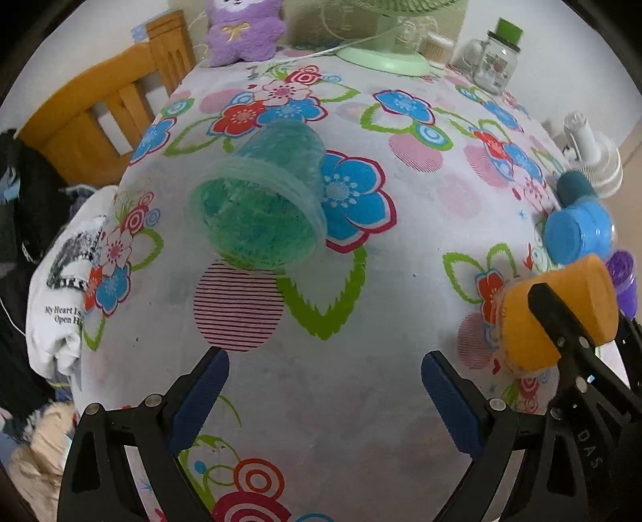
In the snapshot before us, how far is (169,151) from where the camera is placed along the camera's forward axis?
0.19 m

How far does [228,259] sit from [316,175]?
0.253 feet

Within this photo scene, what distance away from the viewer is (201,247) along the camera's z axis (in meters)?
0.15

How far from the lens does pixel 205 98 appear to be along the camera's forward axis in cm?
22.9

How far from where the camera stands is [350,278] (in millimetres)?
150

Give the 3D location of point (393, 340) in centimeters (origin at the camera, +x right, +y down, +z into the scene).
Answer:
(4.1, 3.5, 13.7)

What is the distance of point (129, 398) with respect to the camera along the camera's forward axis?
0.11 meters

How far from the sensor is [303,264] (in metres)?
0.15

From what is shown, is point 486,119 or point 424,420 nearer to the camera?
point 424,420

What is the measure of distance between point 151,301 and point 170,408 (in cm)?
10.5

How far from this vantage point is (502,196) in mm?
186

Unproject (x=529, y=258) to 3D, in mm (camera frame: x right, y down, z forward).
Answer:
(185, -19, 162)

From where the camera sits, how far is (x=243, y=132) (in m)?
0.20

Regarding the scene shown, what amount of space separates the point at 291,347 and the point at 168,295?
0.09 meters

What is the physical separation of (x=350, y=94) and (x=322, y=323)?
0.26 meters

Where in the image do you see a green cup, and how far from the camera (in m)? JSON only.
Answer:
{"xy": [261, 205], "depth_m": 0.149}

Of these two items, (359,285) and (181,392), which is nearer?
(181,392)

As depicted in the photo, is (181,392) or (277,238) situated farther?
(277,238)
